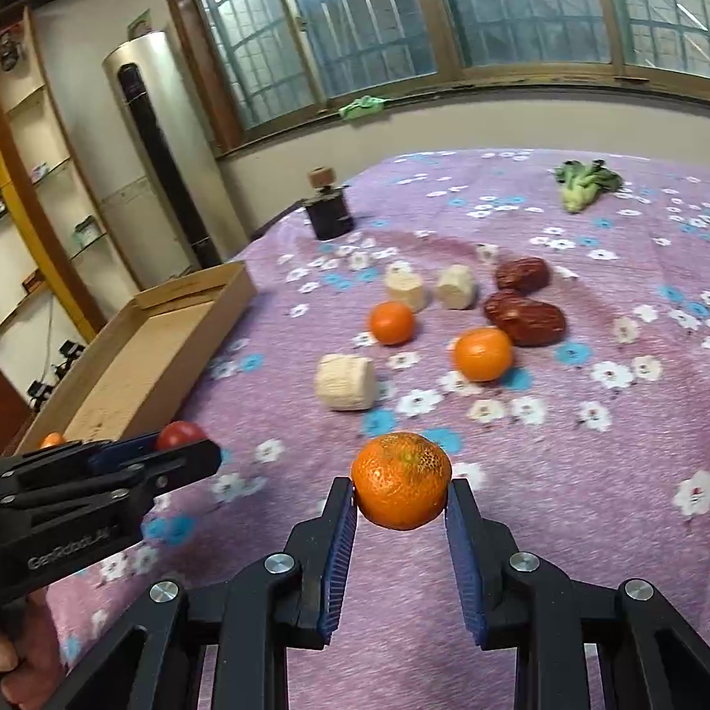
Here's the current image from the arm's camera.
Input: If the box drawn around the red tomato at (178,434) is expanded until it covers the orange at (399,474) too, which vertical edge of the box stays where it was, the left or right one?
Output: left
Input: Drag the purple flowered cloth at (702,443) horizontally toward the nearest side edge of the frame. Which of its sides is at the back, left or right?
Output: left
Input: If someone behind the camera can't find the orange at (399,474), should I say check to the right or left of the red tomato at (178,434)?
Output: right
